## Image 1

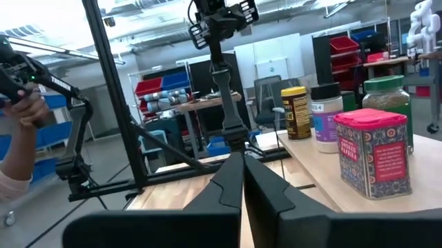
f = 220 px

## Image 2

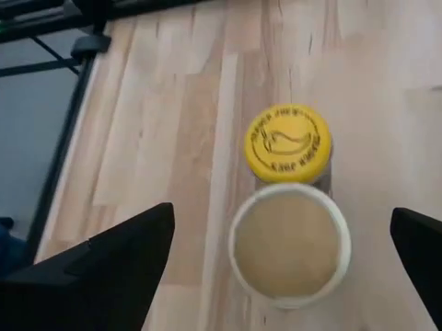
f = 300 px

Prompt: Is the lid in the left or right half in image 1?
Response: right

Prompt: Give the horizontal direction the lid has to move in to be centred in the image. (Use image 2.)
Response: left

